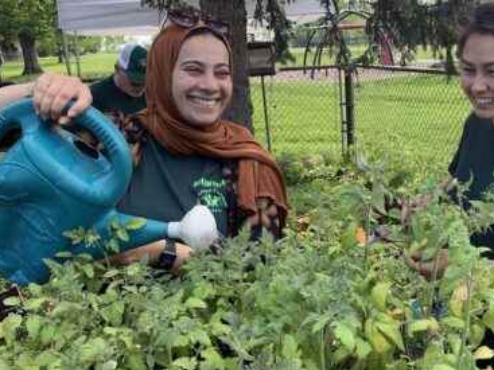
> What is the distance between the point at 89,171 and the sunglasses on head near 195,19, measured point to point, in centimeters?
~57.7 centimeters
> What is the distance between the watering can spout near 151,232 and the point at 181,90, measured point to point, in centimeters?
~41.7 centimeters
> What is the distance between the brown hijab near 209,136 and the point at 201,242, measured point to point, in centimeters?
~42.9 centimeters
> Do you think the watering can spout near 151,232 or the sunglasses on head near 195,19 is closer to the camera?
The watering can spout
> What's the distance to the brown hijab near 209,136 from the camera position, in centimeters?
~243.0 centimeters
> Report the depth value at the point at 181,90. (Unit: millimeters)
~2404 millimeters
